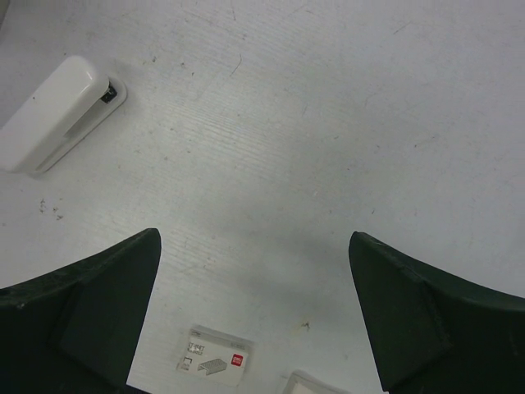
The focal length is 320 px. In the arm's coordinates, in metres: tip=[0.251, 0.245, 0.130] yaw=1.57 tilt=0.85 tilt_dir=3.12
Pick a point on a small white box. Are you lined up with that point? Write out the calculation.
Small white box: at (216, 356)
Going straight down, the gripper lands at: (251, 215)
Offset right in the image ≈ -0.029 m
Offset up in the image ≈ -0.115 m
Image right, in the arm's axes = (cos(yaw), sin(yaw)) = (cos(1.57), sin(1.57)) = (0.001, 1.000)
Image up, in the arm's axes = (-sin(yaw), cos(yaw)) = (-1.000, 0.001)
Move = offset right * image right + offset up * image up = -0.029 * (0.001, 1.000) + (-0.115) * (-1.000, 0.001) = (0.115, -0.029) m
Goal = tip + move = (0.251, 0.245) + (0.115, -0.029) = (0.366, 0.216) m
Length of the move = sqrt(0.115^2 + (-0.029)^2) = 0.119 m
Lined up (within 0.02 m)? 0.119 >= 0.02, so no
